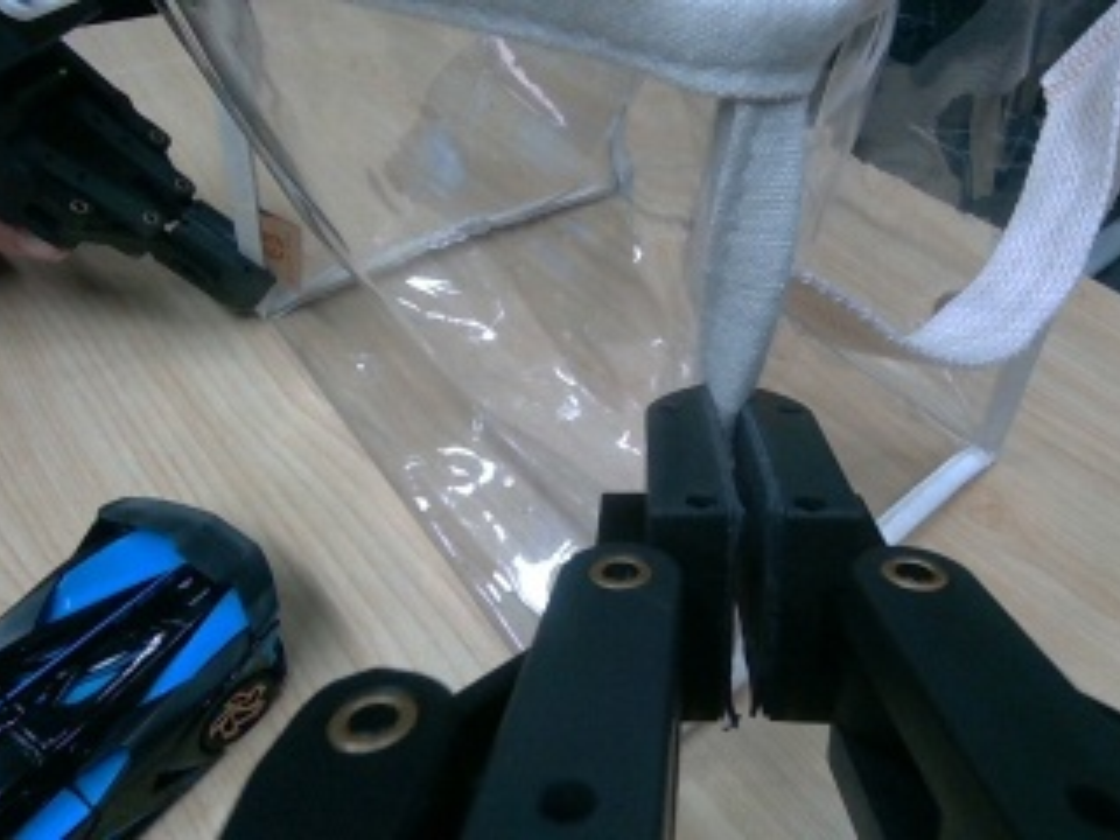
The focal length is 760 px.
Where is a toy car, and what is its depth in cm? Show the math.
Location: (89, 705)
Edge pixels: (7, 614), (178, 794)
Size in the image = sqrt((178 - 7)**2 + (794 - 614)**2) = 248 px
True size ~ 6.4 cm
Distance = focal length * true size / size in the image = 760 * 6.4 / 248 = 19.6 cm
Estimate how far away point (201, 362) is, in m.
0.304
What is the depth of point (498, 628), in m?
0.236
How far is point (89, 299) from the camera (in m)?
0.324
